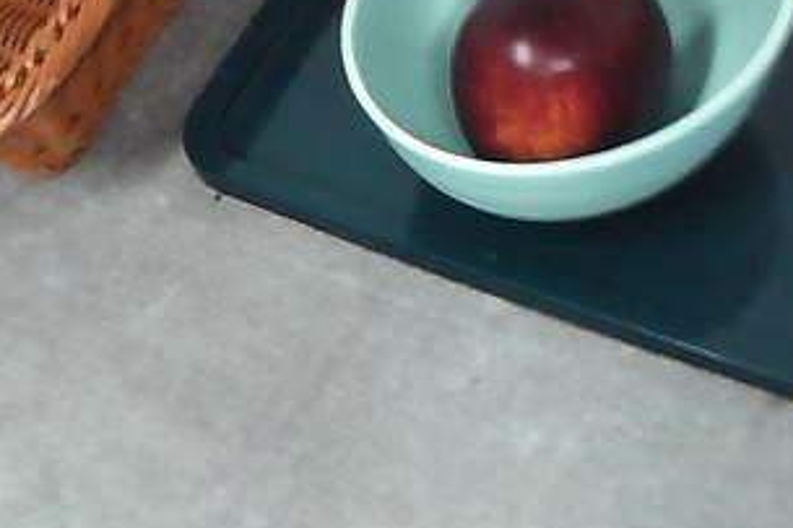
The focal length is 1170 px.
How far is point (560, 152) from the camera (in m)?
0.325
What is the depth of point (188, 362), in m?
0.381
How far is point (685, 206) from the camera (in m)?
0.344
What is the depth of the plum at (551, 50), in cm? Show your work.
Actual span ≈ 5.8 cm
Edges: (456, 50), (669, 50)
Span in pixels = 669 − 456 = 213 px
Depth = focal length × actual span / span in pixels = 1170 × 5.8 / 213 = 31.9 cm
